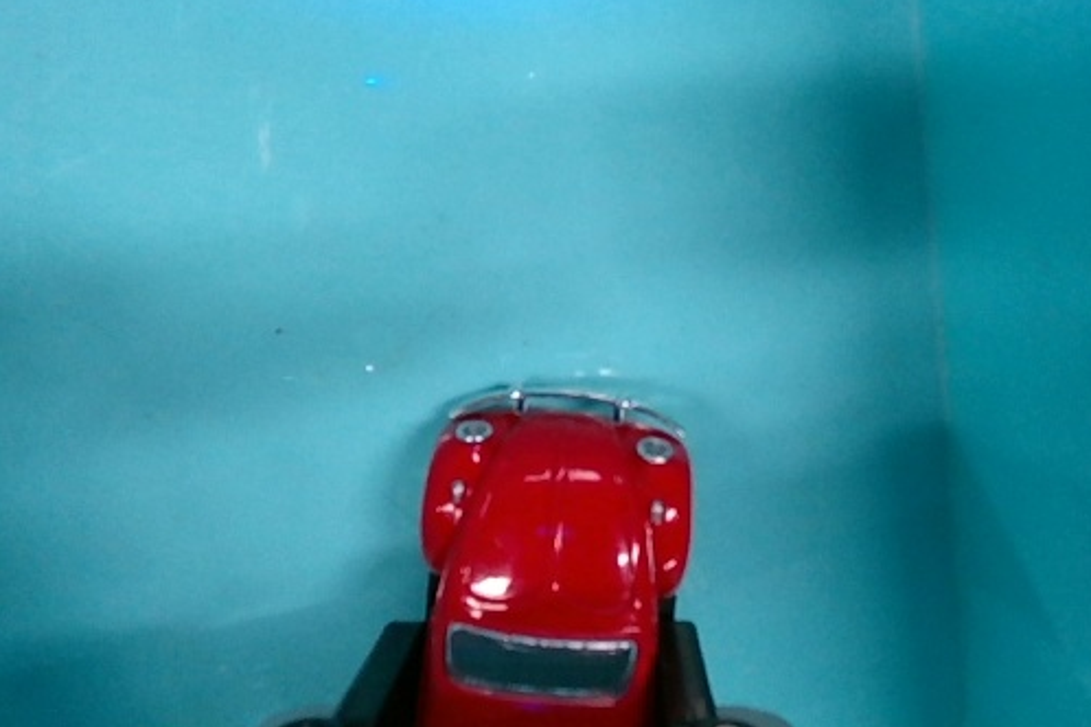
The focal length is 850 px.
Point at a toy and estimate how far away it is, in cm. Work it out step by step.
Position in the image: (550, 644)
Opposite edges: (429, 633), (656, 649)
Apparent size = √((656 − 429)² + (649 − 633)²) = 228 px
Real size ≈ 3.5 cm
Distance = focal length × real size / apparent size = 850 × 3.5 / 228 = 13.0 cm
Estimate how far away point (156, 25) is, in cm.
13.1
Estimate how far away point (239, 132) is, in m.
0.139
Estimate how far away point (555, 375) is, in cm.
16.6
